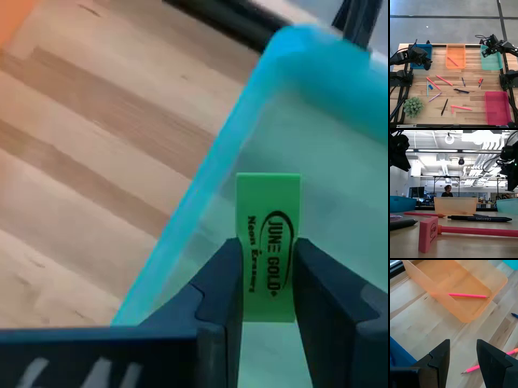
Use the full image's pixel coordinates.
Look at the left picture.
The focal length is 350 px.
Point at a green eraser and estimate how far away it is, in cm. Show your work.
Location: (267, 247)
Opposite edges: (267, 174), (267, 321)
Span in pixels = 321 - 174 = 147 px
True span ≈ 4.3 cm
Distance from the camera = focal length × true span / span in pixels = 350 × 4.3 / 147 = 10.2 cm
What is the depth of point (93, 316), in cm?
21.6
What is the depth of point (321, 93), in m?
0.226
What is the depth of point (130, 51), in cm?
23.6
